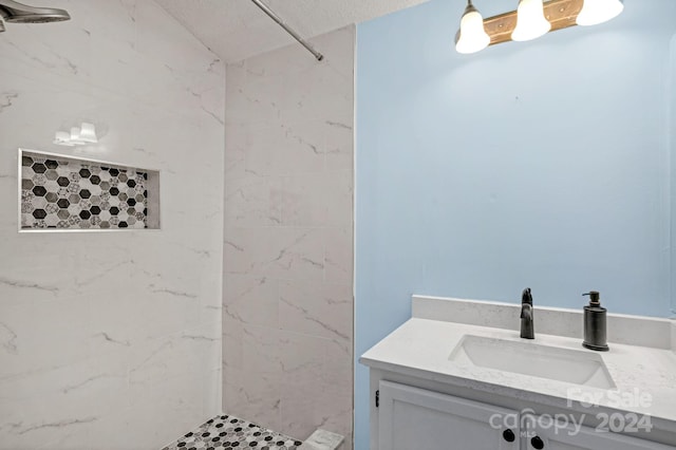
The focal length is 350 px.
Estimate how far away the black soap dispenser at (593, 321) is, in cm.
119.9
